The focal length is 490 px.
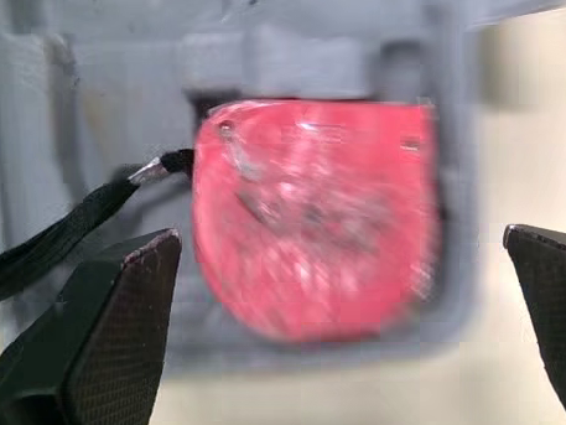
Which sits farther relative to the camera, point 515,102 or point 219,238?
point 515,102

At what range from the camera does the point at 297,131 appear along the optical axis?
116 millimetres

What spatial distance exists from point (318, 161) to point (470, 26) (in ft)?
0.17

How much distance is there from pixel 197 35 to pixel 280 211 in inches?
2.15

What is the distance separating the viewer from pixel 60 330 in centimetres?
6.5

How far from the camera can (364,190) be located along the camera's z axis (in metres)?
0.12

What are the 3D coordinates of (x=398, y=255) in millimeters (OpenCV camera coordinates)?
(28, 10, 115)

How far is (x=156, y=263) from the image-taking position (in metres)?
0.09

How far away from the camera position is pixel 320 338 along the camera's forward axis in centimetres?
11.7

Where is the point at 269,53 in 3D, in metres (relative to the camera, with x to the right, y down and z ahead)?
(-0.003, -0.042, 0.126)

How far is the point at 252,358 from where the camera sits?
12.2 centimetres

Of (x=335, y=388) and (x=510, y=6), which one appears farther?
(x=335, y=388)

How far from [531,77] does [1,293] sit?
158 millimetres

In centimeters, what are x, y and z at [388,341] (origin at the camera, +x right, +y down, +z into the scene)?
(2.7, 3.3, 12.3)

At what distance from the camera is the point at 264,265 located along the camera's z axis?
114 millimetres

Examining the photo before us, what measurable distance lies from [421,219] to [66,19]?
4.23 inches

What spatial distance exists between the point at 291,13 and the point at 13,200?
0.09 meters

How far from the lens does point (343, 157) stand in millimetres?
115

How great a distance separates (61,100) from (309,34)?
0.07m

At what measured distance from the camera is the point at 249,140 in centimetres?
11.6
